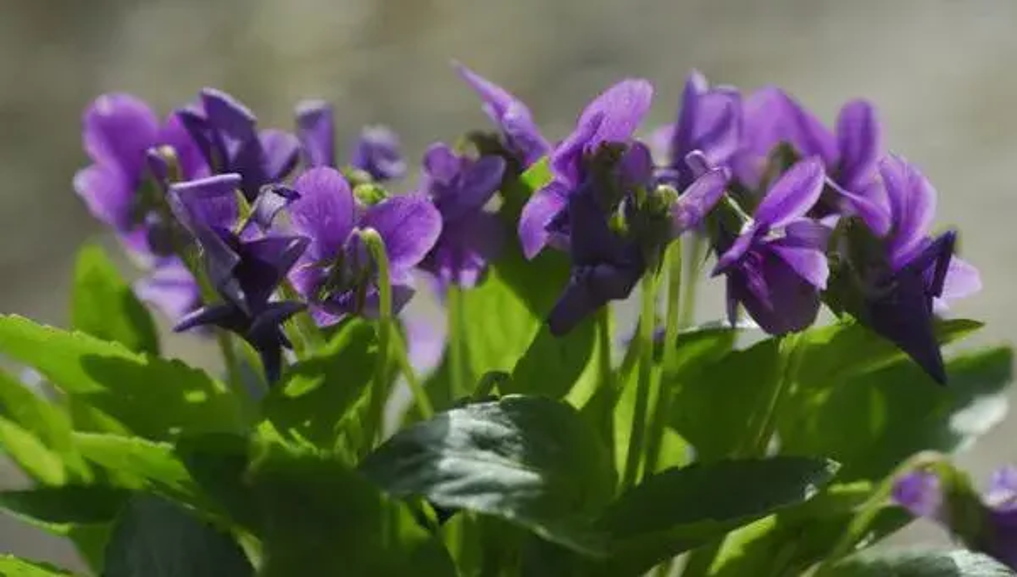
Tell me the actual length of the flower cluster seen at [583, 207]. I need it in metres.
0.090 meters

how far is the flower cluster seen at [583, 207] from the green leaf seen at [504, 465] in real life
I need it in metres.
0.028 meters

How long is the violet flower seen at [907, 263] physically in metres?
0.024 meters

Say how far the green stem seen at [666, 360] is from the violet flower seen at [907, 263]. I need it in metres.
0.027 meters

